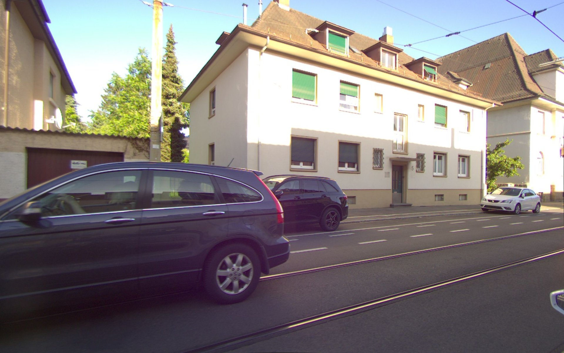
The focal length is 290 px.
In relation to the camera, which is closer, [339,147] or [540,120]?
[339,147]

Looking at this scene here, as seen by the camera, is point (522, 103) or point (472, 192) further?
point (522, 103)

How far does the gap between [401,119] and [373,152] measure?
3.47 metres

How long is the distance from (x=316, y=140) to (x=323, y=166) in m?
1.22

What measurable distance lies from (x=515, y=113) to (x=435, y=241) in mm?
25678

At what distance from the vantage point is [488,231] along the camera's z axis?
8.75 m

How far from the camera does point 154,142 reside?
9.46 meters

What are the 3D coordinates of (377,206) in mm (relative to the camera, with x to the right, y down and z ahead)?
(4880, 1409, 15085)

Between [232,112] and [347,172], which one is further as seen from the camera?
[347,172]

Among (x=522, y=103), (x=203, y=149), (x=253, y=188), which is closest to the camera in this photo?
(x=253, y=188)

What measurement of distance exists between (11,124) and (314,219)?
1030 cm

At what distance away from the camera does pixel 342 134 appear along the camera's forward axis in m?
14.1

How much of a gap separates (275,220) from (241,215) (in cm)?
50

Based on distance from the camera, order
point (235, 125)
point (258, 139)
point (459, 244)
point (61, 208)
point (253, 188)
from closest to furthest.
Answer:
point (61, 208), point (253, 188), point (459, 244), point (258, 139), point (235, 125)

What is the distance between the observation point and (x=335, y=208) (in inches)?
366

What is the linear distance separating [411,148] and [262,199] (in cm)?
1517

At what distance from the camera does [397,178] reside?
16715 mm

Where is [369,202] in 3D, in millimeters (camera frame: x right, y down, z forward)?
(4507, 1195, 15195)

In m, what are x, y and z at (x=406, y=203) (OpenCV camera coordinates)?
(6.91, 1.32, 16.30)

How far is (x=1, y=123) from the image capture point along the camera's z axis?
7880 mm

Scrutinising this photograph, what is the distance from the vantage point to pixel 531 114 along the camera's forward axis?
25033 mm

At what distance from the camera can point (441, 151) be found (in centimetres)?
1857

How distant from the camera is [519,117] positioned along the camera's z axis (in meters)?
25.2
